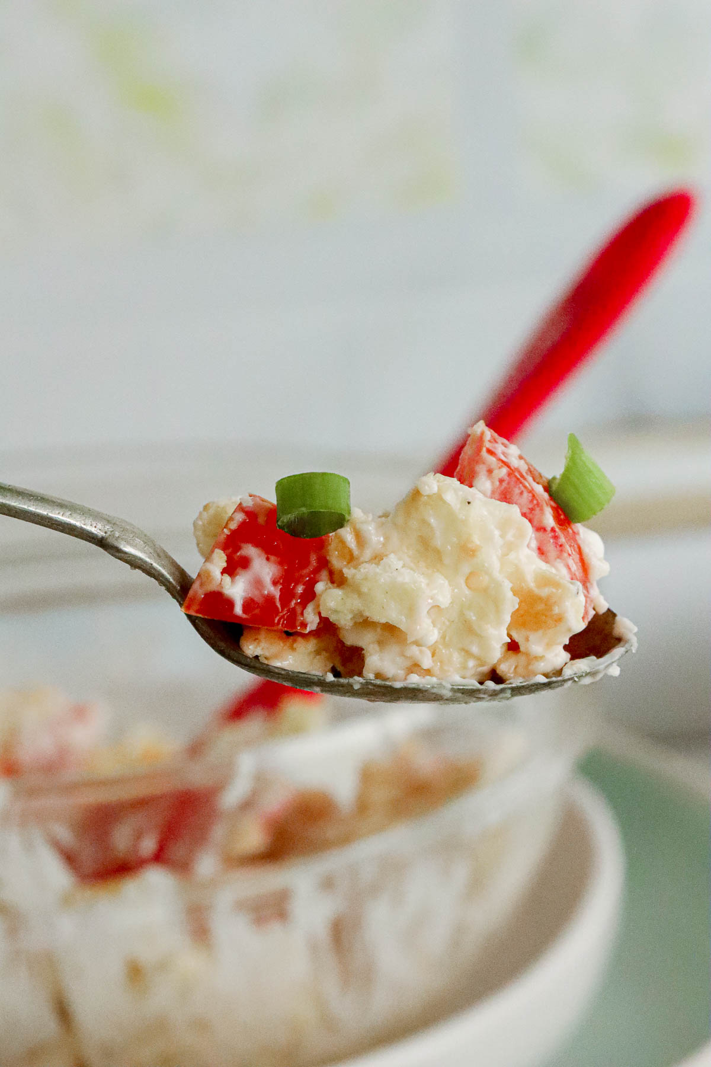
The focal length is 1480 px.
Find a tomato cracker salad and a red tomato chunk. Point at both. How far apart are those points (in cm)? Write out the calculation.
Tomato cracker salad: pixel (413, 569), depth ≈ 21.5 cm
Red tomato chunk: pixel (529, 497), depth ≈ 22.3 cm
Difference across the image ≈ 2.1 cm
Depth difference = 22.3 − 21.5 = 0.8 cm
Distance = √(difference across the image² + depth difference²) = √(2.1² + 0.8²) = 2.2 cm
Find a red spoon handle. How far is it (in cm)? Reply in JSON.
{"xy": [583, 316], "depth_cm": 27.2}
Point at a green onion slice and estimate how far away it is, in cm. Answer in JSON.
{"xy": [580, 485], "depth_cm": 22.0}
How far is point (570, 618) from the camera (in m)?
0.212
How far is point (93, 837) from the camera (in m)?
0.298
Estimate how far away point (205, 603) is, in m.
0.209
